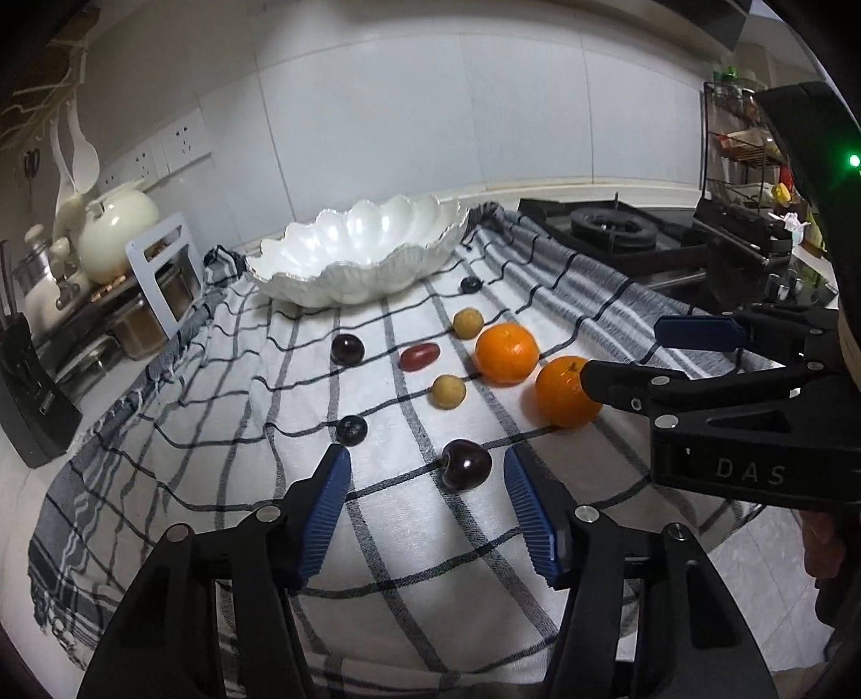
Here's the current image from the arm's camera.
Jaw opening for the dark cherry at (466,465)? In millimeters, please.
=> 27 mm.
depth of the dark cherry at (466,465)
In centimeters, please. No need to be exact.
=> 17 cm.
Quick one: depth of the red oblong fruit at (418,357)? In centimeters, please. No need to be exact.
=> 26 cm.
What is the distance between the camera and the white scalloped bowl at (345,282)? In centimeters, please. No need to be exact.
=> 29 cm.
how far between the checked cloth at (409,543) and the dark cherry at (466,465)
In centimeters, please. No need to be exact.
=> 5 cm.
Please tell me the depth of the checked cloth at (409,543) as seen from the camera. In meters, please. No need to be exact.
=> 0.16 m.
